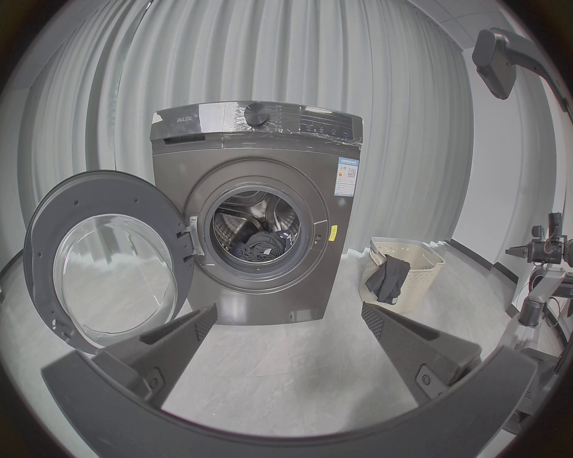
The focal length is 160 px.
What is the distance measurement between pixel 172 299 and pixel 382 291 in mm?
747

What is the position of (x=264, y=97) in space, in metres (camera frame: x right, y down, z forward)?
(-0.126, -0.758, 0.726)

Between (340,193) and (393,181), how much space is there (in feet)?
3.237

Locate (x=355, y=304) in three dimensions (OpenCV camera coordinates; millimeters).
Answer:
(394, 431, 779)

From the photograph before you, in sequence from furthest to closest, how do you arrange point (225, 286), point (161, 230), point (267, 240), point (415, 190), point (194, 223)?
point (415, 190) > point (267, 240) > point (225, 286) > point (194, 223) > point (161, 230)

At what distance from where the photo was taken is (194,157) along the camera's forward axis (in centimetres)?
34.3

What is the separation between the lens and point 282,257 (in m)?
0.574

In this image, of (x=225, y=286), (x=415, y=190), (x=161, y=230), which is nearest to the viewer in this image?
(x=161, y=230)

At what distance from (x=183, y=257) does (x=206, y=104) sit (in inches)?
16.29

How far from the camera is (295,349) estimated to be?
0.545 metres

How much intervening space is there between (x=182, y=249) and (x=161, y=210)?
0.123m

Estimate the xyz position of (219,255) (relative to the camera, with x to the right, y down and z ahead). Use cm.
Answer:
(-22.0, 8.9, 48.1)

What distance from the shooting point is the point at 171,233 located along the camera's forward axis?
34.1 centimetres

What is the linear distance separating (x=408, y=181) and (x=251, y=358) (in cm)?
163.3

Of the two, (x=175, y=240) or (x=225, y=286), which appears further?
(x=225, y=286)

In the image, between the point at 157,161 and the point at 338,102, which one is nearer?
the point at 157,161

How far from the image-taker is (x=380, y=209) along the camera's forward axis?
118.3 cm

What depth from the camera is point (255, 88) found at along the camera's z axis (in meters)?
0.723

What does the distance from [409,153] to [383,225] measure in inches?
25.92

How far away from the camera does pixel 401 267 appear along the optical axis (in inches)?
21.13

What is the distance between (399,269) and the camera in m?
0.537

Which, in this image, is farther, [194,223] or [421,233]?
[421,233]

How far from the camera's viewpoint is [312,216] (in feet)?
1.519
